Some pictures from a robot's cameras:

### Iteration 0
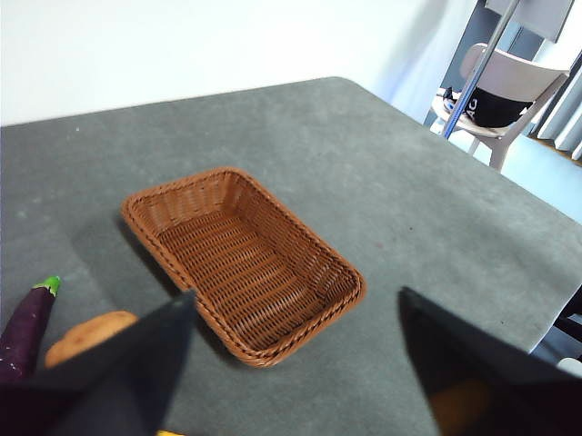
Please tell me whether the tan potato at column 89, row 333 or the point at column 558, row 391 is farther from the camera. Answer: the tan potato at column 89, row 333
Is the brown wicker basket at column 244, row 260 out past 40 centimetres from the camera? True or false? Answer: true

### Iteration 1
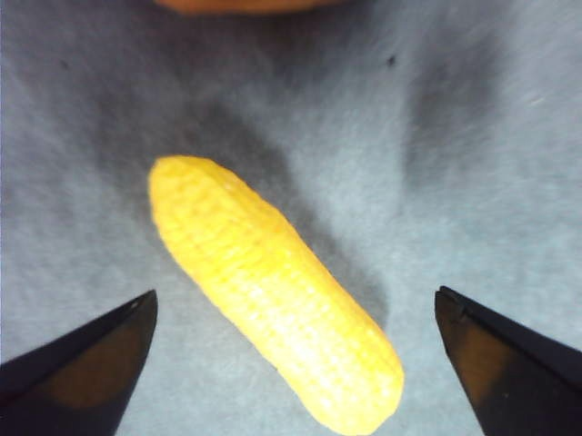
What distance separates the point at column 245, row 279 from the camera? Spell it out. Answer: fourteen centimetres
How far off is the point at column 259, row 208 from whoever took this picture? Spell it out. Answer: fourteen centimetres
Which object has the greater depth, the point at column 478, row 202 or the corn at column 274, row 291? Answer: the point at column 478, row 202

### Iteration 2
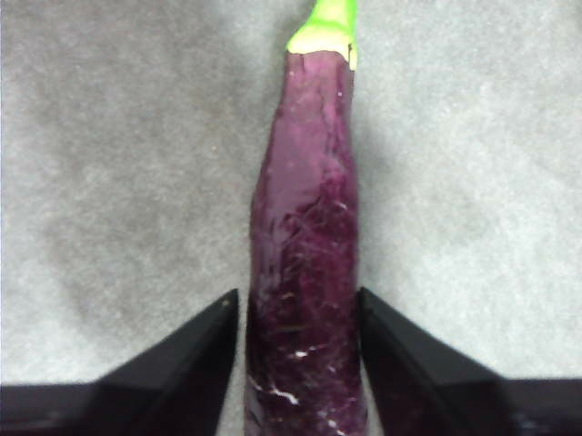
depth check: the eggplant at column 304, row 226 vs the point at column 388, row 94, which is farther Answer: the point at column 388, row 94
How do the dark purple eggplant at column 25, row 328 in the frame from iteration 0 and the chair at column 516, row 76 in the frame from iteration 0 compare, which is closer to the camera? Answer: the dark purple eggplant
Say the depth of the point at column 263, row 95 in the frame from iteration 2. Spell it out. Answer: fifteen centimetres
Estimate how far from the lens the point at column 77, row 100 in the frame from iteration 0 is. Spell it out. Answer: seventy-three centimetres
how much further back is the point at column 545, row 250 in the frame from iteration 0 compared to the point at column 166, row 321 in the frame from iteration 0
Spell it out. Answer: sixty-five centimetres
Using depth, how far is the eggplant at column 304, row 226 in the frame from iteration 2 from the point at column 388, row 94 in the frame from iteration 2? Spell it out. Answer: seven centimetres
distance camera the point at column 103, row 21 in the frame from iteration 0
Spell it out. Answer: sixty-eight centimetres
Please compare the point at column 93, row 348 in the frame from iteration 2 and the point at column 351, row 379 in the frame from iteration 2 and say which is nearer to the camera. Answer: the point at column 351, row 379 in the frame from iteration 2
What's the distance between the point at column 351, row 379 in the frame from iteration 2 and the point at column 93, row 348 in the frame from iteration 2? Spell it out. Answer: ten centimetres
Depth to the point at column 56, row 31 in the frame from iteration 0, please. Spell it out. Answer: sixty-four centimetres
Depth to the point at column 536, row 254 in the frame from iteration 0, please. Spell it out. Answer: seventy-five centimetres
